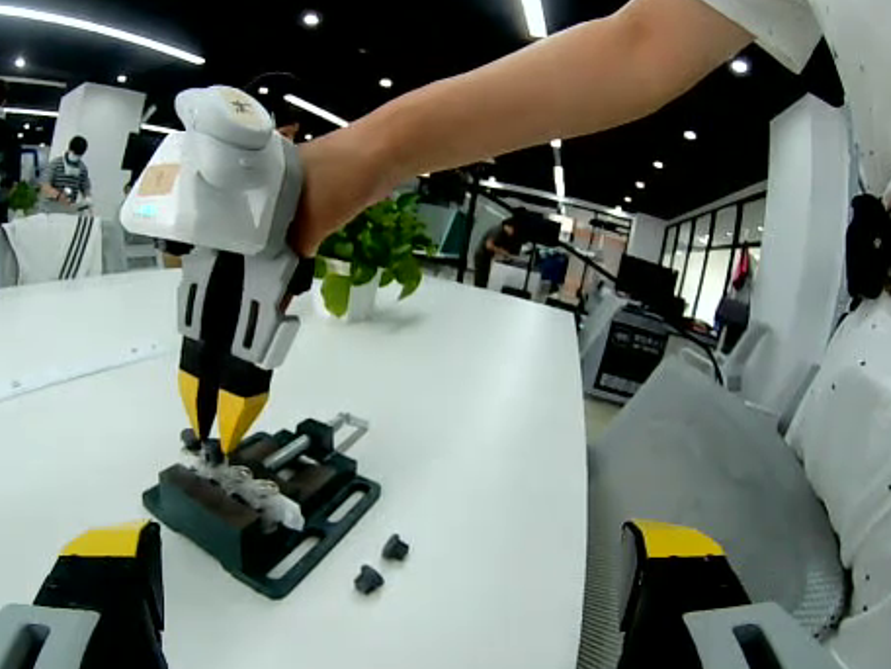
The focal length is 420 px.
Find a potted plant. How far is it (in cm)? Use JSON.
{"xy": [372, 253], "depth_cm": 82.1}
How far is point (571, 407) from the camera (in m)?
0.63
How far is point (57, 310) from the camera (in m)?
0.62
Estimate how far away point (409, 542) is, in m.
0.29
